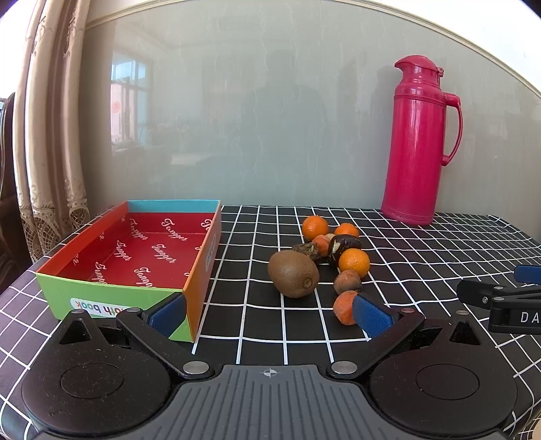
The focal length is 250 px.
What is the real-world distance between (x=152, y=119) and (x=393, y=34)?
2.131 ft

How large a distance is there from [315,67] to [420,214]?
0.409 metres

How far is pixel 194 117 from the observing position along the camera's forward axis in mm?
527

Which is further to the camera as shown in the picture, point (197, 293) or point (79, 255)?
point (79, 255)

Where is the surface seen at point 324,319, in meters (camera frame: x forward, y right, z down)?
(0.239, 0.054, 0.086)

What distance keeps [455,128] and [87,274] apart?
87.6cm

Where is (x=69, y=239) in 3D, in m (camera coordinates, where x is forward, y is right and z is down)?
(0.355, -0.367, 0.011)

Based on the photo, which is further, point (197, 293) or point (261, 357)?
point (197, 293)

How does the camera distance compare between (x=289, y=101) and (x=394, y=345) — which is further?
(x=289, y=101)

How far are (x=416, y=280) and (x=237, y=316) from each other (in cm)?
24.2

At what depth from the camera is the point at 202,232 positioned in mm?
406

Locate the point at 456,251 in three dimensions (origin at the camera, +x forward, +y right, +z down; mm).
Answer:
(380, 351, 33)

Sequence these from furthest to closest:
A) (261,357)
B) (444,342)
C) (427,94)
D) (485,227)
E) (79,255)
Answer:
1. (485,227)
2. (427,94)
3. (79,255)
4. (261,357)
5. (444,342)

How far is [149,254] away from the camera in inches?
13.10

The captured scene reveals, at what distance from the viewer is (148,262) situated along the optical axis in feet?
1.034

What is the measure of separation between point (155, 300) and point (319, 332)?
0.486 ft

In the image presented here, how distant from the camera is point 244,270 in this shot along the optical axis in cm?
31.8

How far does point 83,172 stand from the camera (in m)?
0.556

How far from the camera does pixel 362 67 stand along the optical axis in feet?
1.575

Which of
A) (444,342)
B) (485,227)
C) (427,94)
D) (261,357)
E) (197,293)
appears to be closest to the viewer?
(444,342)

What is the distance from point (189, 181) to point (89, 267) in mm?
363

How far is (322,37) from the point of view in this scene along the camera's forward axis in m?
0.452

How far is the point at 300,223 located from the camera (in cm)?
47.8
